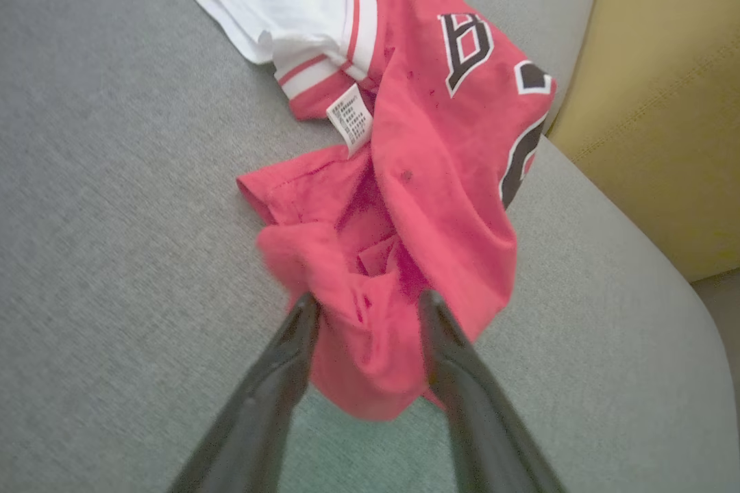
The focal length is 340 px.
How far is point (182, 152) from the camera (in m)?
0.169
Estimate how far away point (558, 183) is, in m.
0.312
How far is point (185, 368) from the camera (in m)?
0.143
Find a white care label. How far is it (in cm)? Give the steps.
Pixel: (351, 116)
Edges: (336, 129), (368, 110)
Apparent span = √((368 - 336)² + (129 - 110)²) = 37 px
Physical span ≈ 2.1 cm
Depth = focal length · physical span / apparent span = 340 · 2.1 / 37 = 19.3 cm
